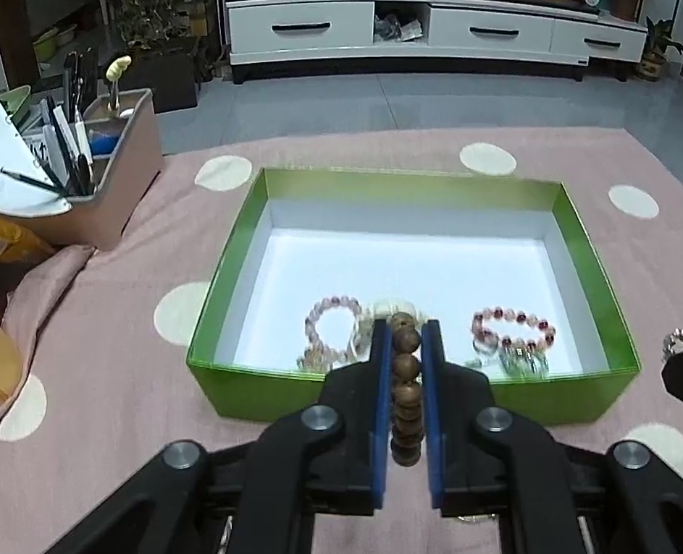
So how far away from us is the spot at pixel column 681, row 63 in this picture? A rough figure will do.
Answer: About 201 centimetres from the camera.
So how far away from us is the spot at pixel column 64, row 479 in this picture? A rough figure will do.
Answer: About 26 centimetres from the camera.
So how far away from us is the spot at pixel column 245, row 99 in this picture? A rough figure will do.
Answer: About 165 centimetres from the camera.
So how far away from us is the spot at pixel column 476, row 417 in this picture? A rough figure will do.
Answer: About 8 centimetres from the camera.
